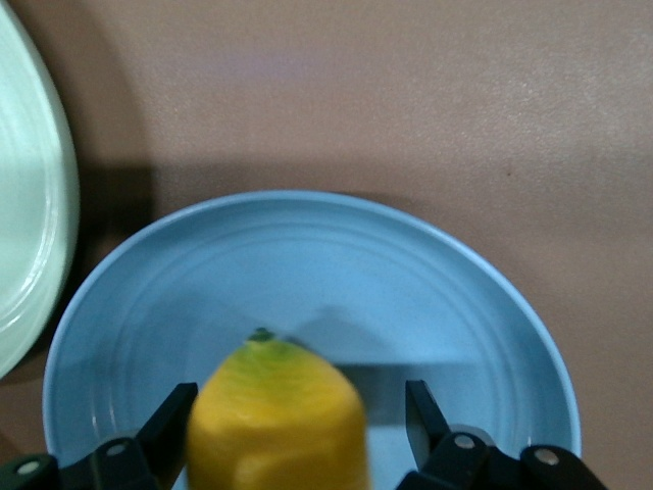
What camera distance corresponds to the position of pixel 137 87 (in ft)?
0.470

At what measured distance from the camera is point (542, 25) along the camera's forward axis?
0.127 m

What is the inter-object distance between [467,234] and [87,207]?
146mm

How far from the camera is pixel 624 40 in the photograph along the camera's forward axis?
12.6 cm

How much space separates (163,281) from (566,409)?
5.61 inches

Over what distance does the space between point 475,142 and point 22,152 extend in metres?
0.162

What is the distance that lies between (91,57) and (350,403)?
151mm

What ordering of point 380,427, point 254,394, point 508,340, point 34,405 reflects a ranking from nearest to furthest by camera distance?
1. point 254,394
2. point 508,340
3. point 380,427
4. point 34,405

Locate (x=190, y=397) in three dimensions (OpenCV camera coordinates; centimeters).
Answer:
(-4.9, 5.4, 13.9)

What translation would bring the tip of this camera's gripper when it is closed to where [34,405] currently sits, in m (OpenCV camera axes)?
(-0.125, 0.014, 0.017)

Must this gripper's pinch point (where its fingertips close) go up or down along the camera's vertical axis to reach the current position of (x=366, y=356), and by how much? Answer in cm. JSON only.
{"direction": "up", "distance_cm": 1.8}

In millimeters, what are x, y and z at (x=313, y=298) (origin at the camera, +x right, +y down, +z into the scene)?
(-6, 19, 144)

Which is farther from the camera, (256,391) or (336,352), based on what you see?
(336,352)

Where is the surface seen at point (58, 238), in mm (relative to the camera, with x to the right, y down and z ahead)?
(-97, -3, 140)

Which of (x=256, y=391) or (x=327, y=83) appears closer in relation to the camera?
(x=256, y=391)

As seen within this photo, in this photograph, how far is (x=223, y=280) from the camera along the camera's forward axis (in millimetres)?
143

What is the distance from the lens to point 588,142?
0.438ft

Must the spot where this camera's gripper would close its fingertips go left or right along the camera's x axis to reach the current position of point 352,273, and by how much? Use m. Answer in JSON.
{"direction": "right", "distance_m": 0.019}

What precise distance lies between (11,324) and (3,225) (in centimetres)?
3.9

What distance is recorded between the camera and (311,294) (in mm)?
144

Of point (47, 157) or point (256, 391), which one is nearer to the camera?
point (256, 391)

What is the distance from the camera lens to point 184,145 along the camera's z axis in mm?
146

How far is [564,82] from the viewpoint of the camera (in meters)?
0.130

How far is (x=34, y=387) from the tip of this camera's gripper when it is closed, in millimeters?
124

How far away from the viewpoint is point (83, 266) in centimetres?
16.0

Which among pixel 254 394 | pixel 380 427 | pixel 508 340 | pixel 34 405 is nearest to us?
pixel 254 394

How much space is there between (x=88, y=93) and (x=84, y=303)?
7.8cm
